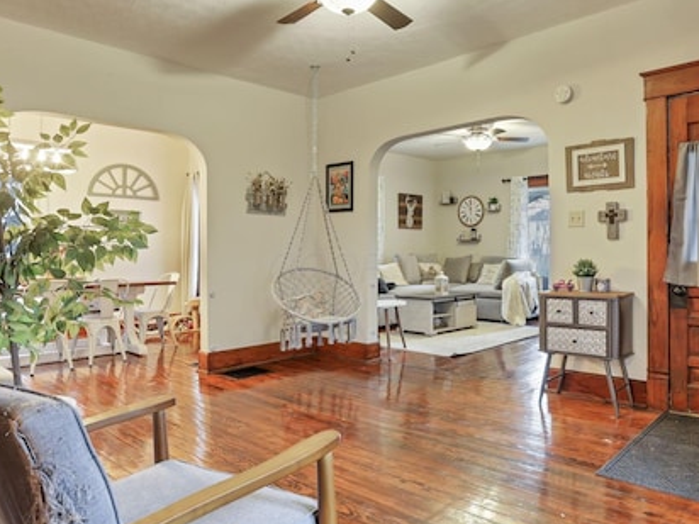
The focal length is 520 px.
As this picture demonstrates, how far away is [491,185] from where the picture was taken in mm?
9086

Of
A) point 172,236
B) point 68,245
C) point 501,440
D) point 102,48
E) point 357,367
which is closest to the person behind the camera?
point 68,245

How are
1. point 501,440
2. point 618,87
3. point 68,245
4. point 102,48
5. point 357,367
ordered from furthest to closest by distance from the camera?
point 357,367 > point 102,48 > point 618,87 > point 501,440 > point 68,245

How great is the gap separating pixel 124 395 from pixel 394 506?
276cm

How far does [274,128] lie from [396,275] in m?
3.51

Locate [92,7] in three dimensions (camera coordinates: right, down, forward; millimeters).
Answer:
(-1751, -1742, 3691)

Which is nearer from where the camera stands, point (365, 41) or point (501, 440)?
point (501, 440)

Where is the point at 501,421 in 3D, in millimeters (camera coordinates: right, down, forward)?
(1002, 1046, 3369)

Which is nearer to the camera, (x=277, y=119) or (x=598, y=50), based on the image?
(x=598, y=50)

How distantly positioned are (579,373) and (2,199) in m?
3.74

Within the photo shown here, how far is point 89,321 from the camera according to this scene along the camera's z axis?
5311 millimetres

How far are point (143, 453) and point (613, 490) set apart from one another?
249cm

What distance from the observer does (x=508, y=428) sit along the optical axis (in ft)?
10.6

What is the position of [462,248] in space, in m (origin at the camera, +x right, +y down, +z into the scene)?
(2.09, -0.25, 9.52)

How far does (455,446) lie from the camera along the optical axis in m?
2.97

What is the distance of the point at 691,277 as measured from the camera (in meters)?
3.33

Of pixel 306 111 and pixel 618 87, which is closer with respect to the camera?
pixel 618 87

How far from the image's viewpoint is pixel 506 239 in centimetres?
884

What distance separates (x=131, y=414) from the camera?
5.37ft

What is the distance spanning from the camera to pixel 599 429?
10.3ft

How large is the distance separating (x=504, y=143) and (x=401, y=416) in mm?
5800

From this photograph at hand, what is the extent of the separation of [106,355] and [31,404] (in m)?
5.58

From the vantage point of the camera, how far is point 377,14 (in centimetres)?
310
